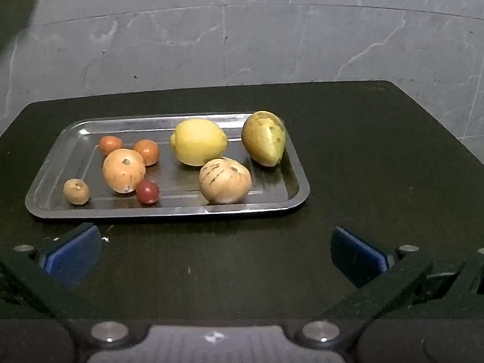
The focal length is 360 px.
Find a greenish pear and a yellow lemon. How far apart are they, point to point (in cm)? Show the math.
Greenish pear: pixel (264, 139), depth ≈ 37.5 cm
Yellow lemon: pixel (198, 141), depth ≈ 37.5 cm
Difference in the image plane ≈ 6.9 cm
Depth difference = 37.5 − 37.5 = 0.0 cm
Straight-line distance = √(difference in the image plane² + depth difference²) = √(6.9² + 0.0²) = 6.9 cm
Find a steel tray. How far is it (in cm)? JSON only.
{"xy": [52, 186], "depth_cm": 37.0}
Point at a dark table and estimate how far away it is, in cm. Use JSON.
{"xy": [383, 181], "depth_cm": 35.7}
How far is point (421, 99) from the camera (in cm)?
62.7
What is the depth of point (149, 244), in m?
0.30
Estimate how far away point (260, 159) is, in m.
0.38
